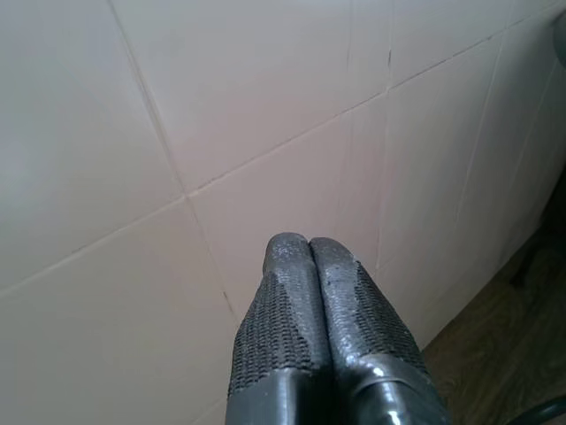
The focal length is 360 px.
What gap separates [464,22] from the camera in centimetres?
33.5

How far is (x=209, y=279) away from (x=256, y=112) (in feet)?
0.438

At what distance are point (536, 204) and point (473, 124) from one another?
559 millimetres

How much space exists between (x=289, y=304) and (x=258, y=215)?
22.6 cm

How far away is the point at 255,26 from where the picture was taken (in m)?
0.203

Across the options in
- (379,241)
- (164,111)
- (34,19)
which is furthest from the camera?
(379,241)

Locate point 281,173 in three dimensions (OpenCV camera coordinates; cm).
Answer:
(-0.3, -2.9, 28.1)

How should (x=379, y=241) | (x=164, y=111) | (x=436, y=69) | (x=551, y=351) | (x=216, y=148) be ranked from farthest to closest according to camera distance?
1. (x=551, y=351)
2. (x=379, y=241)
3. (x=436, y=69)
4. (x=216, y=148)
5. (x=164, y=111)

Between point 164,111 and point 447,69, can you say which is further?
point 447,69

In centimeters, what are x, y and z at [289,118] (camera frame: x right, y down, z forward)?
(0.3, -6.7, 25.9)

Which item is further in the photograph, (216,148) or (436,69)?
(436,69)

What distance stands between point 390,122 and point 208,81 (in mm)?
202

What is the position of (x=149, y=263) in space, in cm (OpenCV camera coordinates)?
(-9.0, 3.5, 23.9)

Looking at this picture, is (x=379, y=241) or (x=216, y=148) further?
(x=379, y=241)

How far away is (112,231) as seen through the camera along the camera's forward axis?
0.211m

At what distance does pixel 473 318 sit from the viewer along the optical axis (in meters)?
0.853

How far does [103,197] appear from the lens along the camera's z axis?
19.7 cm

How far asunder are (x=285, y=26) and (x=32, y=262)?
19.5cm

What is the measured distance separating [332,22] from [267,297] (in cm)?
22.5

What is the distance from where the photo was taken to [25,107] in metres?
0.156

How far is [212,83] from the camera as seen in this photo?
0.204 metres

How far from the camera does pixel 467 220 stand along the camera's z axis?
1.977 feet

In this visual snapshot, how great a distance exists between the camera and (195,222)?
248 mm
